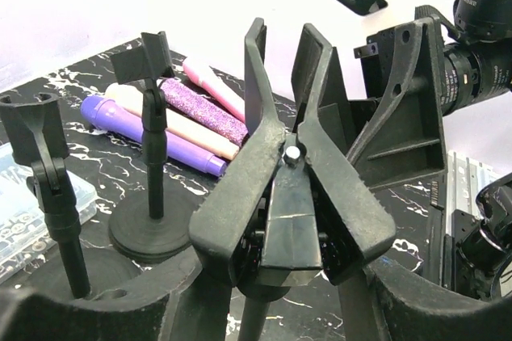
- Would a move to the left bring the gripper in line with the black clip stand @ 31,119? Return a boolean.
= True
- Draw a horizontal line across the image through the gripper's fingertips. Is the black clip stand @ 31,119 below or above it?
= Above
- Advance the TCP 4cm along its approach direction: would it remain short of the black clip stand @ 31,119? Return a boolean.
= True
